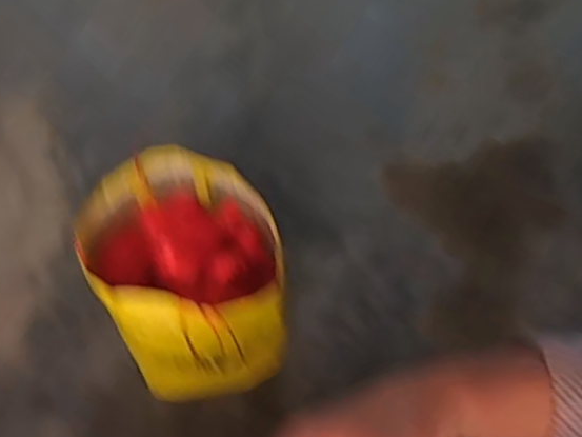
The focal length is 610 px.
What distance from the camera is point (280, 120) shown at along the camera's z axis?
3.549 feet

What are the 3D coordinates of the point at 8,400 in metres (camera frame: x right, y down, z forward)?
(-0.409, 0.264, 0.866)

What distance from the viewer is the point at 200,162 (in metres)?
0.789

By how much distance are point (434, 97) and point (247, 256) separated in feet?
2.170

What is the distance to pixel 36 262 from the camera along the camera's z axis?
0.999 meters

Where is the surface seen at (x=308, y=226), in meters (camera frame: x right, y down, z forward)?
(0.030, 0.014, 1.031)

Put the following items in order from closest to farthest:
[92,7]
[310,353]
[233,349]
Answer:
[233,349] < [310,353] < [92,7]

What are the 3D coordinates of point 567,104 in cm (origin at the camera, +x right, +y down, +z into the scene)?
(48.0, -19.7, 108.3)

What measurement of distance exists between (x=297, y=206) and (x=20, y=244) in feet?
1.565

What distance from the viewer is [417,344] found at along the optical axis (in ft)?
2.939

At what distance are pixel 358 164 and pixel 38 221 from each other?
0.563 meters

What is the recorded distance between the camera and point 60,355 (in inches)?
35.40

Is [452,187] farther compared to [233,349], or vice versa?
[452,187]

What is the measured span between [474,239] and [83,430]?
0.642 m

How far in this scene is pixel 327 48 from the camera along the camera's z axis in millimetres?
1343

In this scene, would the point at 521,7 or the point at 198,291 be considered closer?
the point at 198,291

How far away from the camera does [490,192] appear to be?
1.000 metres

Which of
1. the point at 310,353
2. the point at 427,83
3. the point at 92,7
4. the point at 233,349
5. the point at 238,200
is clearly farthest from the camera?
the point at 92,7

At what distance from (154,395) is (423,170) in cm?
55.2

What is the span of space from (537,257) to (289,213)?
15.54 inches

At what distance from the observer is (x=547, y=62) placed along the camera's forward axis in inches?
46.90

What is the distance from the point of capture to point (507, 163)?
103.2 centimetres

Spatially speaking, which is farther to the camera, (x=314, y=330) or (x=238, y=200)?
(x=314, y=330)
